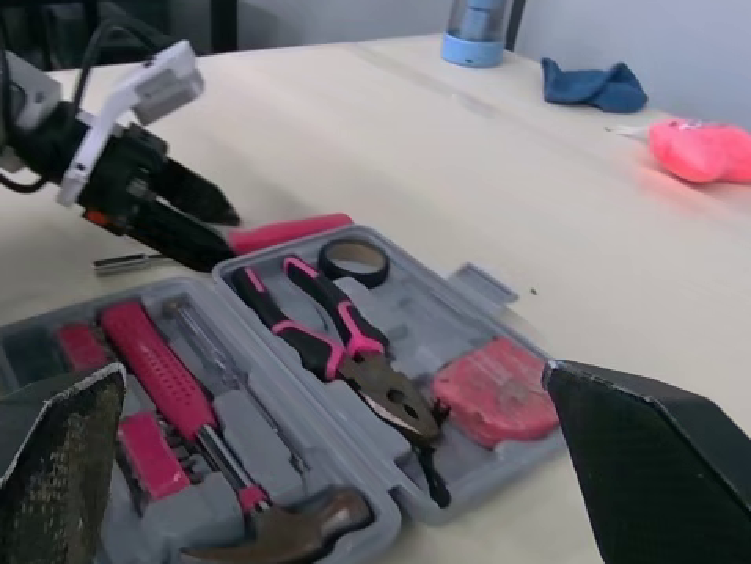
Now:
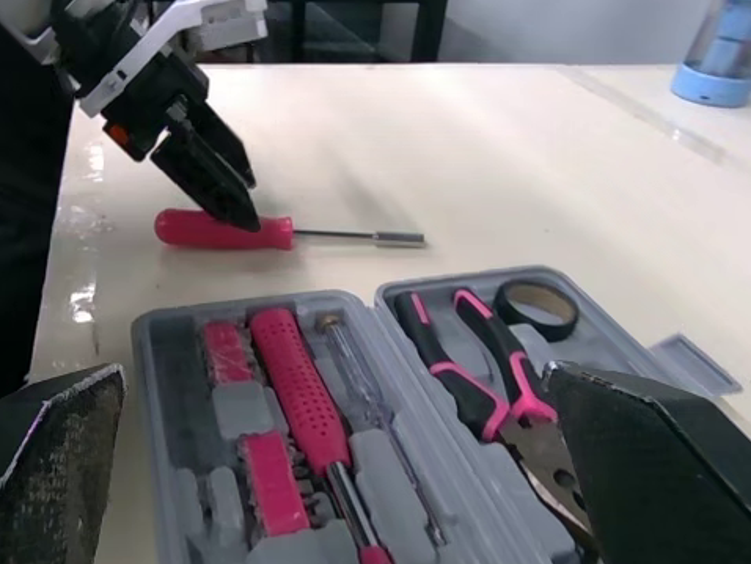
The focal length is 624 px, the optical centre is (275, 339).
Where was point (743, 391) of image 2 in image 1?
[520, 299]
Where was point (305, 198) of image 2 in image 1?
hidden
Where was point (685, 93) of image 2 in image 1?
[453, 58]
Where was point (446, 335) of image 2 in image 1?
[282, 298]
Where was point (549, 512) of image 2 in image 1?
[387, 425]
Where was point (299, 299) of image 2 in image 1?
[143, 291]
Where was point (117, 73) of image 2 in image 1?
moved
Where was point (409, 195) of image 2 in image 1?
[229, 180]
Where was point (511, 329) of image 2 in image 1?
[335, 283]
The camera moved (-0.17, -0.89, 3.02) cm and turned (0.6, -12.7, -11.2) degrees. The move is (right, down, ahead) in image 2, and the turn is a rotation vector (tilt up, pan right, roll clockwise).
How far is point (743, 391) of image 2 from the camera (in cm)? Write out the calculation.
Match in image 1: (520, 299)
Lens distortion: too large to triangulate
Depth ≈ 33.1 cm
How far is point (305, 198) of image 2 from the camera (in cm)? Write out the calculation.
Match in image 1: hidden, so can't triangulate
Depth ≈ 47.0 cm
